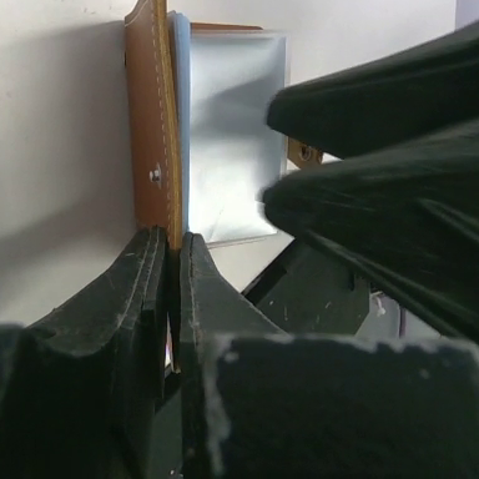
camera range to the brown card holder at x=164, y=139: 14 centimeters
